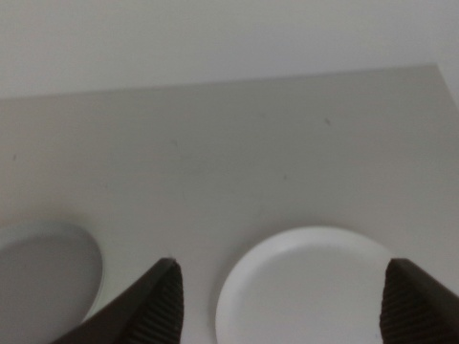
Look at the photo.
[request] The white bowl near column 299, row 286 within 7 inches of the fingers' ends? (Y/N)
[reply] N.
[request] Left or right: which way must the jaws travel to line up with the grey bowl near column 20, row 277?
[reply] In this image, the grey bowl near column 20, row 277 sits on the gripper's left.
